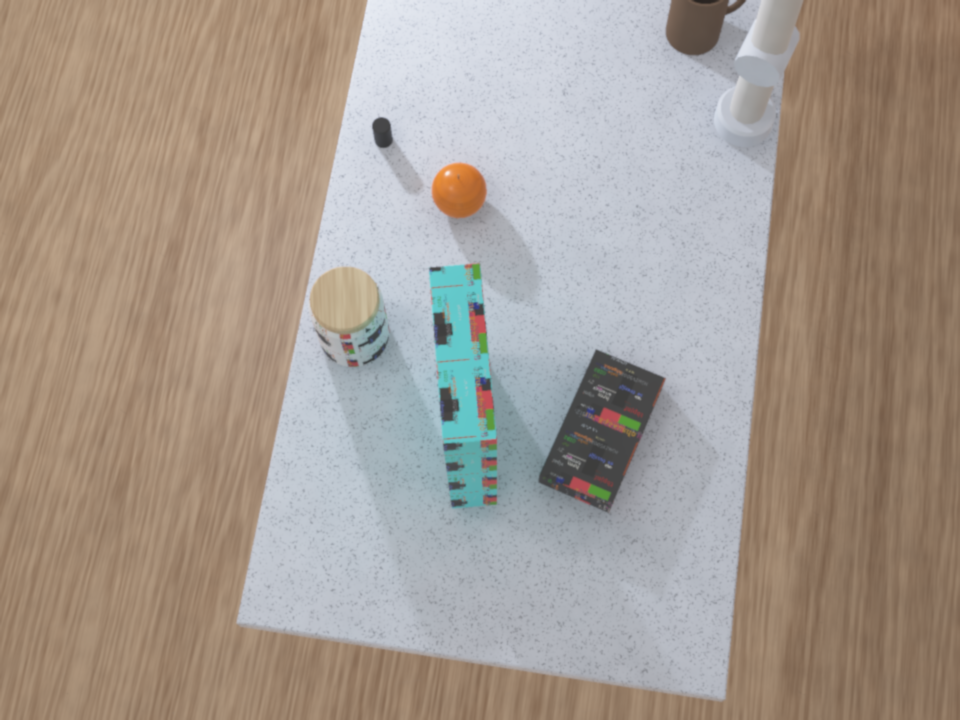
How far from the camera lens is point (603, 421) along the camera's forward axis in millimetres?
1616

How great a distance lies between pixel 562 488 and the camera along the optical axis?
1605 mm

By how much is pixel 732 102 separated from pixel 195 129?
4.662 feet

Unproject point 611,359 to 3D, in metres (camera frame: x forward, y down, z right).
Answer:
(1.641, -0.001, 0.156)

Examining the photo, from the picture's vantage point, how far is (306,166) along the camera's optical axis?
9.167ft

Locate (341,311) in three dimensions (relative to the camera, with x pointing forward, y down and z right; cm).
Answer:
(157.2, -5.5, -15.7)

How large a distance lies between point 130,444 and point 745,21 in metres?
1.408

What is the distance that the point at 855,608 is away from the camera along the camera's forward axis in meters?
2.486

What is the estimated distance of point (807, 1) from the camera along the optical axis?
290.8cm

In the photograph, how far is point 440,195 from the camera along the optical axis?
5.568ft

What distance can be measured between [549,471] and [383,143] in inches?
19.01

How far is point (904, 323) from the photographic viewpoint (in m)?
2.666

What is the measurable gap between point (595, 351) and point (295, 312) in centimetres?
115.9

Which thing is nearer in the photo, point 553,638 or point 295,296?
point 553,638

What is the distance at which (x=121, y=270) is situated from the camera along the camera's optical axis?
2.723 meters

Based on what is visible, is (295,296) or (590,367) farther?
(295,296)

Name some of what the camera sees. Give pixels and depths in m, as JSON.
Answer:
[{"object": "jar", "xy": [349, 316], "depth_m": 1.570}, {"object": "box", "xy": [601, 430], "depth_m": 1.612}]

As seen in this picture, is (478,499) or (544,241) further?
(544,241)
